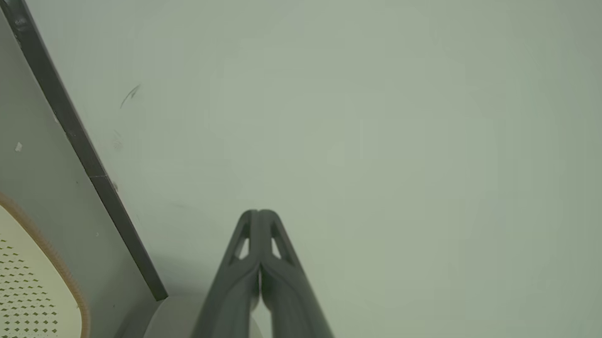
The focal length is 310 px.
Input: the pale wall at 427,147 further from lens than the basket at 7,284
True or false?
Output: true
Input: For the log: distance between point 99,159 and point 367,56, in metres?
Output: 0.560m
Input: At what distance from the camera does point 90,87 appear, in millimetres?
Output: 529mm
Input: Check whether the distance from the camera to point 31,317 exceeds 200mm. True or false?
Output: true
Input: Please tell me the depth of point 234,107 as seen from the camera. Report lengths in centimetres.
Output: 55.0cm
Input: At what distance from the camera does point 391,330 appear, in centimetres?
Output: 84.6cm
